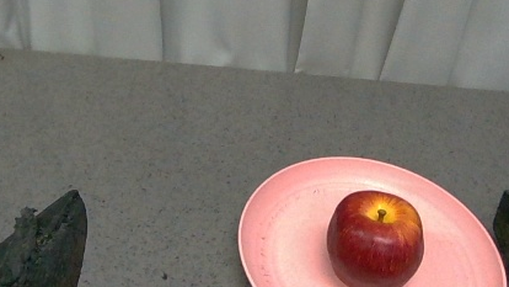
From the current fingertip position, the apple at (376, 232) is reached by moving 95 millimetres right, 198 millimetres down and 202 millimetres forward.
